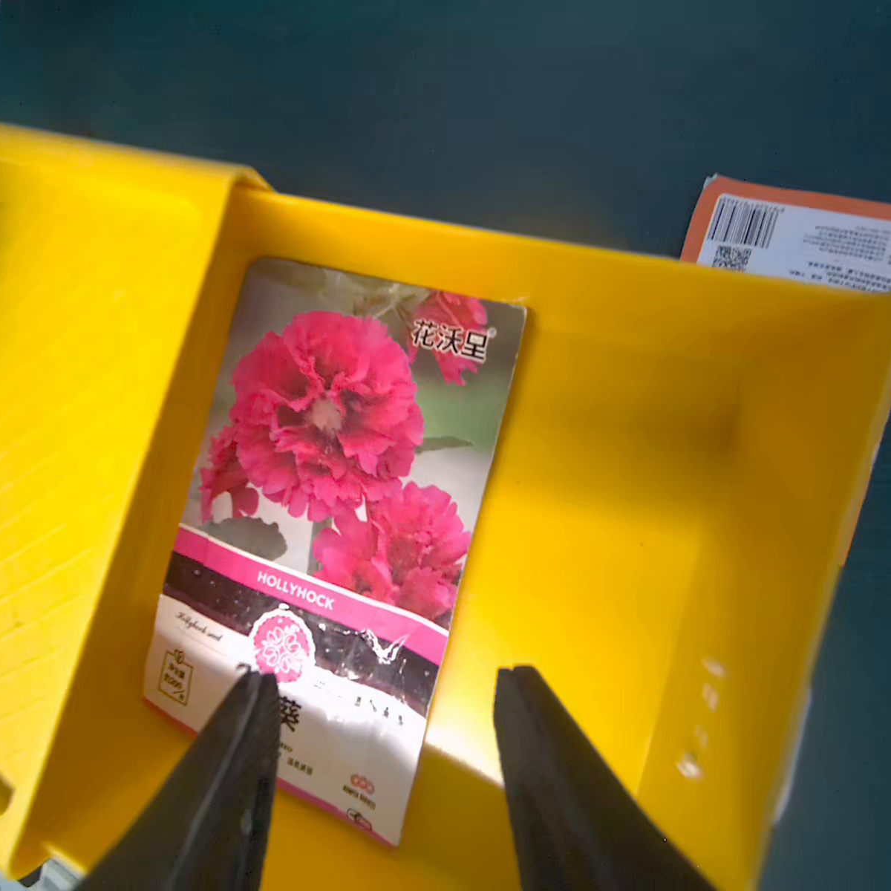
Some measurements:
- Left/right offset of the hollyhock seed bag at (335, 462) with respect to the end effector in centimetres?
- 1.9 cm left
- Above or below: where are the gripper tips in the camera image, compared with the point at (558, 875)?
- above
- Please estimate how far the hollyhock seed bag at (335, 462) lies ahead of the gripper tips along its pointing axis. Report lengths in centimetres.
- roughly 8.7 cm
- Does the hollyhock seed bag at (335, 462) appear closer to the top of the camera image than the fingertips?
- yes
